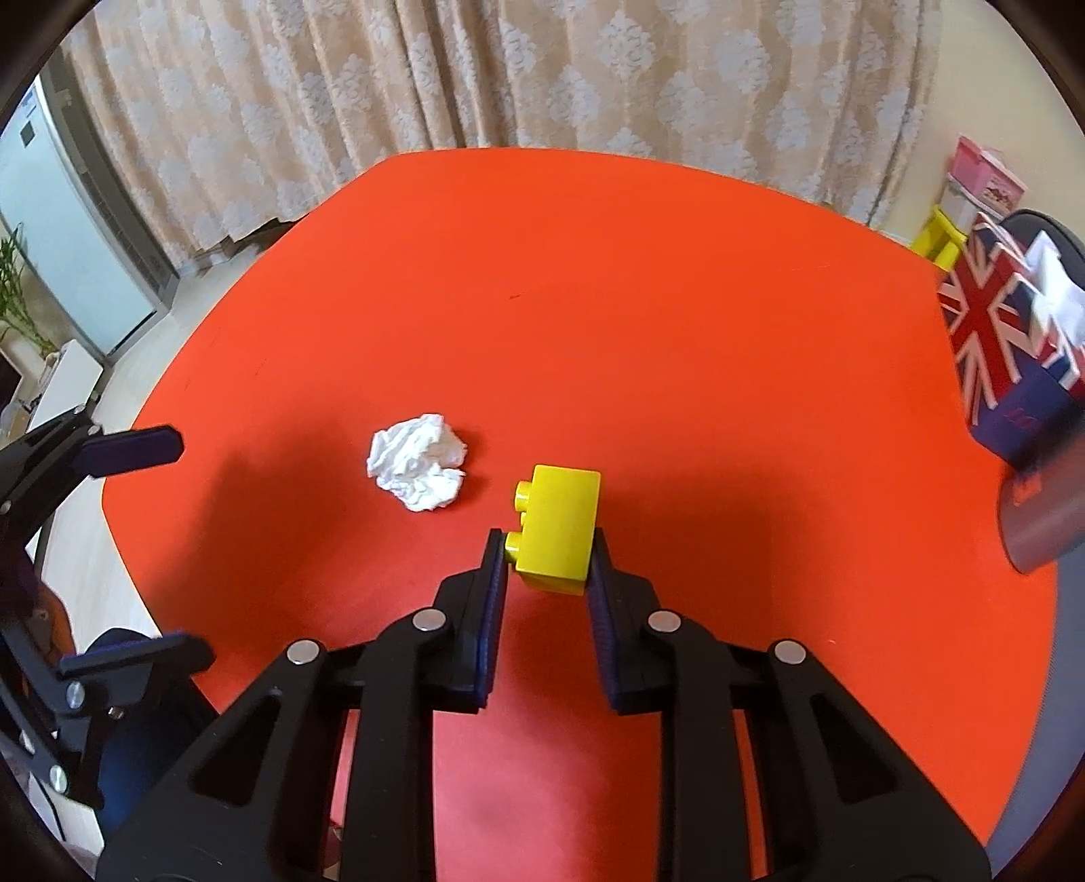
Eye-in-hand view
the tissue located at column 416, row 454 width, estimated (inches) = 1.6
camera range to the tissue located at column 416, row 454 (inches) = 6.3
